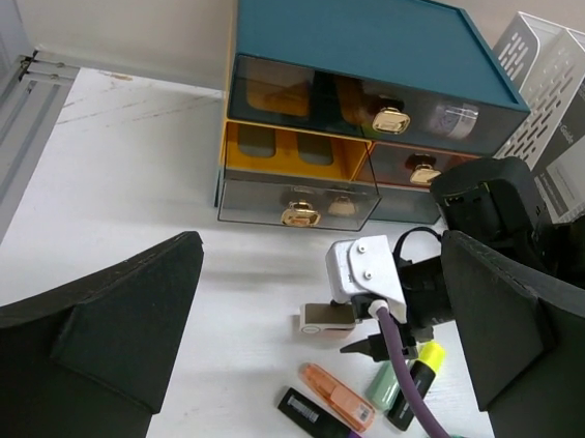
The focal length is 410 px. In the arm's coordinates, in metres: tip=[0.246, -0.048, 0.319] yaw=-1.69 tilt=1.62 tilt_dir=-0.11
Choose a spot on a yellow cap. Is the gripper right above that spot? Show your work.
Yellow cap: at (433, 354)
Spot straight below the gripper: (227, 430)
Offset right in the picture ≈ 0.220 m
Offset up in the picture ≈ 0.088 m
Picture right, in the arm's axes = (cos(yaw), sin(yaw)) = (cos(-1.69), sin(-1.69)) = (-0.119, -0.993)
Picture up, in the arm's axes = (-sin(yaw), cos(yaw)) = (0.993, -0.119)
Move = offset right × picture right + offset up × picture up = 0.220 × (-0.119, -0.993) + 0.088 × (0.993, -0.119) = (0.061, -0.229) m
Target = tip + move = (0.246, -0.048) + (0.061, -0.229) = (0.307, -0.277) m
Distance to move = √(0.061² + (-0.229)²) = 0.237 m
Lined up (within 0.02 m)? 0.237 ≥ 0.02, so no
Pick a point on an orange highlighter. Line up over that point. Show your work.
Orange highlighter: at (357, 412)
Spot straight below the gripper: (227, 430)
Offset right in the picture ≈ 0.124 m
Offset up in the picture ≈ 0.021 m
Picture right, in the arm's axes = (cos(yaw), sin(yaw)) = (cos(-1.69), sin(-1.69)) = (-0.119, -0.993)
Picture up, in the arm's axes = (-sin(yaw), cos(yaw)) = (0.993, -0.119)
Move = offset right × picture right + offset up × picture up = 0.124 × (-0.119, -0.993) + 0.021 × (0.993, -0.119) = (0.006, -0.126) m
Target = tip + move = (0.246, -0.048) + (0.006, -0.126) = (0.252, -0.174) m
Distance to move = √(0.006² + (-0.126)²) = 0.126 m
Lined up before the move (within 0.02 m)? 0.126 ≥ 0.02, so no
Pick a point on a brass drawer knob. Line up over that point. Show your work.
Brass drawer knob: at (300, 214)
Spot straight below the gripper: (227, 430)
Offset right in the picture ≈ 0.031 m
Offset up in the picture ≈ 0.167 m
Picture right, in the arm's axes = (cos(yaw), sin(yaw)) = (cos(-1.69), sin(-1.69)) = (-0.119, -0.993)
Picture up, in the arm's axes = (-sin(yaw), cos(yaw)) = (0.993, -0.119)
Move = offset right × picture right + offset up × picture up = 0.031 × (-0.119, -0.993) + 0.167 × (0.993, -0.119) = (0.162, -0.051) m
Target = tip + move = (0.246, -0.048) + (0.162, -0.051) = (0.408, -0.099) m
Distance to move = √(0.162² + (-0.051)²) = 0.170 m
Lined up before the move (within 0.02 m)? 0.170 ≥ 0.02, so no
